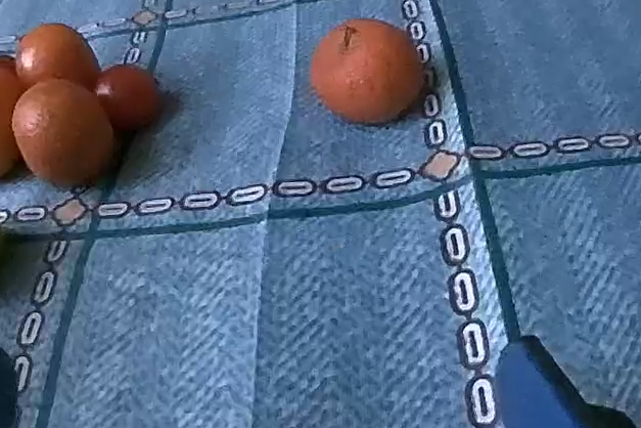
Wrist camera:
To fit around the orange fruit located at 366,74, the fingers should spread 0.037 meters.
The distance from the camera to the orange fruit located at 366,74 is 0.206 meters.
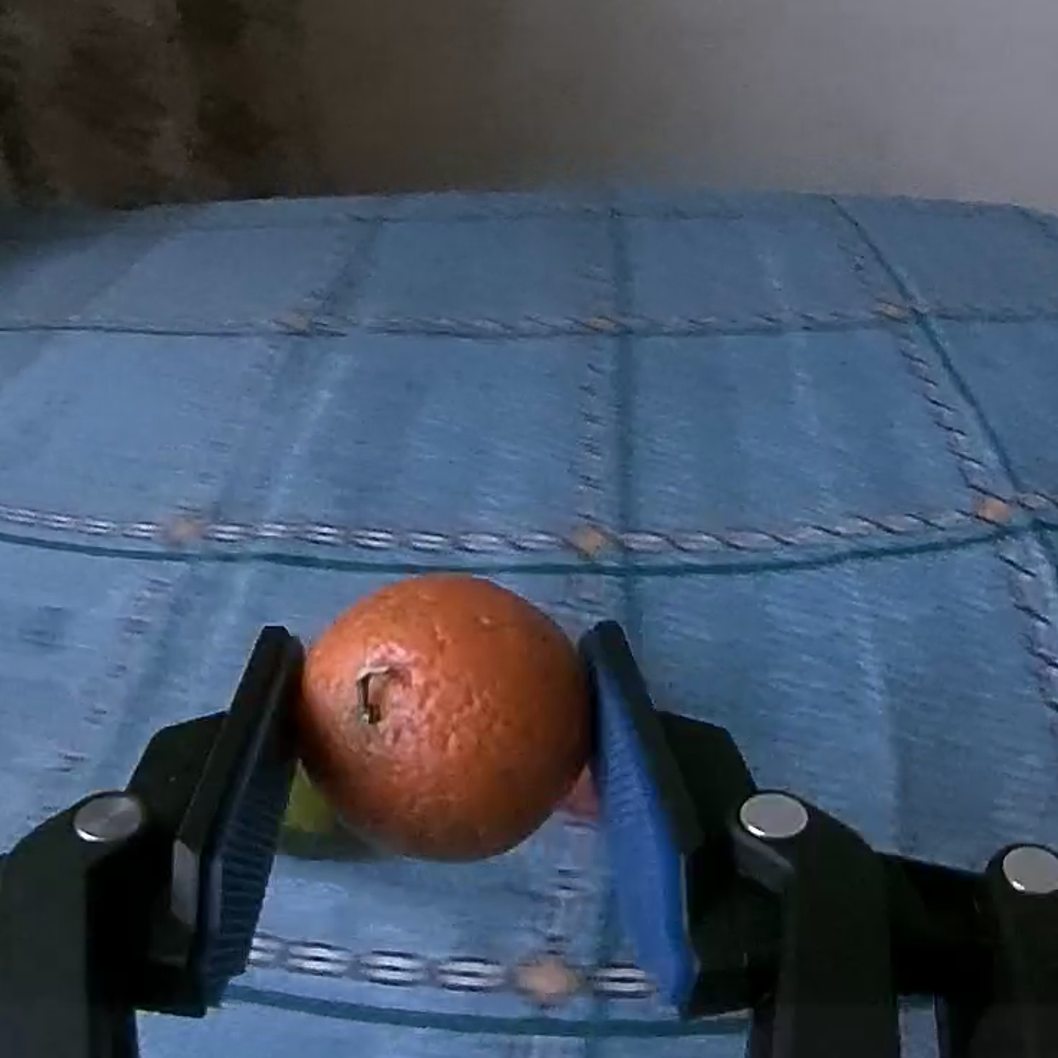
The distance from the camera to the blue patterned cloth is 0.242 meters.
